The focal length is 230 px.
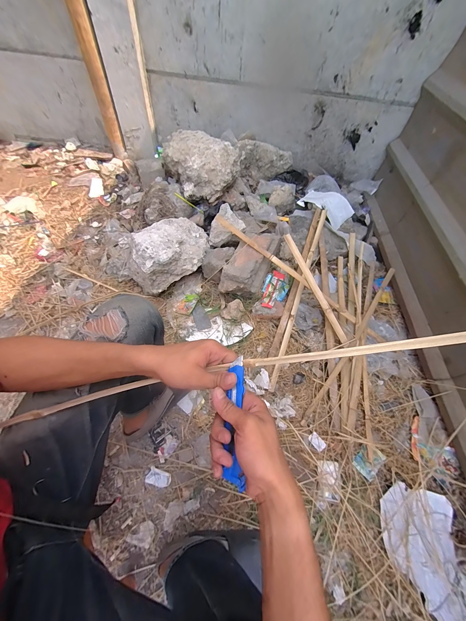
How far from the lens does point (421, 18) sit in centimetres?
90.3

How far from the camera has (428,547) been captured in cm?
61.9

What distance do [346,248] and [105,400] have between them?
45.65 inches

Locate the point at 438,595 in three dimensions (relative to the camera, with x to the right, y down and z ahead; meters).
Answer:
(0.500, 0.693, 0.571)

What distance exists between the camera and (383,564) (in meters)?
0.58

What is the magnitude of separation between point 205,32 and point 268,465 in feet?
5.10

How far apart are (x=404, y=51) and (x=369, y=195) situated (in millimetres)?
555

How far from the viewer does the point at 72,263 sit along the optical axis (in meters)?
1.01

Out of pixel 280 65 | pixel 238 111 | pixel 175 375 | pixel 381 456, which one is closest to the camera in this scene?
pixel 175 375

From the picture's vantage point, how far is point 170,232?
93.4cm

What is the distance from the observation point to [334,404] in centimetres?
79.3

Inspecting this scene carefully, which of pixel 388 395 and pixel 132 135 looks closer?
pixel 388 395

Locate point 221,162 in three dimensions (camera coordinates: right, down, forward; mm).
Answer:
(-51, -658, 1044)

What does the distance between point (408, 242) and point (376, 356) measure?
564 mm

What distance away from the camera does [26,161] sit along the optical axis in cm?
131.7

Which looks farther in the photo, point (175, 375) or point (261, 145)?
point (261, 145)

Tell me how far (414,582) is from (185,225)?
1297 millimetres

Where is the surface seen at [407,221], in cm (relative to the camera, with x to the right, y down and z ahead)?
(79.0, -40.1, 106.1)

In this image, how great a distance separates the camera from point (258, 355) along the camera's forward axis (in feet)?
2.93

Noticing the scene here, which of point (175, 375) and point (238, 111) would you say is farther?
point (238, 111)

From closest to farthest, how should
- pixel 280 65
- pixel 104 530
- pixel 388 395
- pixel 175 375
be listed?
pixel 175 375
pixel 104 530
pixel 388 395
pixel 280 65

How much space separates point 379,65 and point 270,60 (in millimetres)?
475

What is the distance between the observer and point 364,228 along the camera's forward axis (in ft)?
4.08
